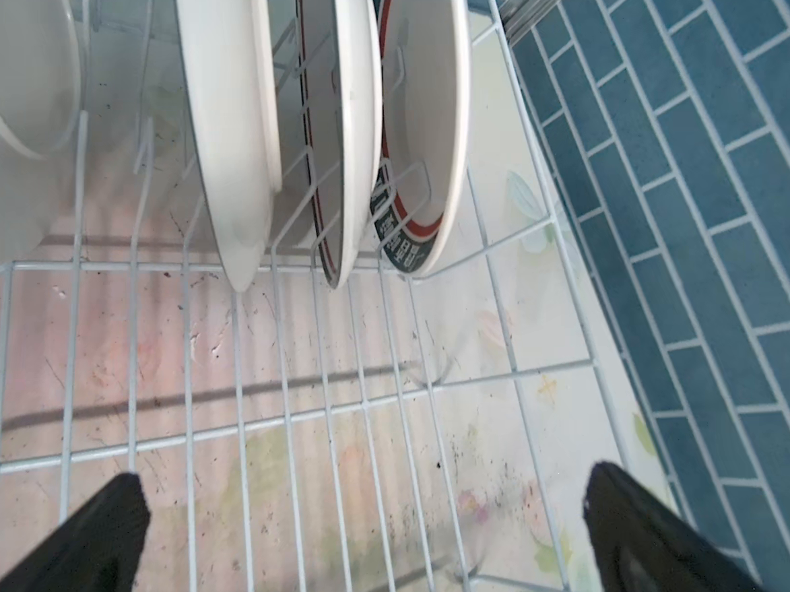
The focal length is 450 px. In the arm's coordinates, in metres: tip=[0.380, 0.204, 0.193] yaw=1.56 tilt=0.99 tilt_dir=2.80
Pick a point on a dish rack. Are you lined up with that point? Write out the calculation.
Dish rack: at (370, 488)
Spot straight below the gripper: (200, 476)
Gap right in the picture ≈ 0.103 m
Gap up in the picture ≈ -0.008 m
Picture right, in the arm's axes = (cos(yaw), sin(yaw)) = (cos(1.56), sin(1.56)) = (0.011, 1.000)
Picture up, in the arm's axes = (-sin(yaw), cos(yaw)) = (-1.000, 0.011)
Move = gap right × picture right + gap up × picture up = 0.103 × (0.011, 1.000) + (-0.008) × (-1.000, 0.011) = (0.009, 0.103) m
New position = tip + move = (0.380, 0.204) + (0.009, 0.103) = (0.389, 0.307) m
Length of the move = √(0.009² + 0.103²) = 0.103 m
Lined up (within 0.02 m)? 0.103 ≥ 0.02, so no
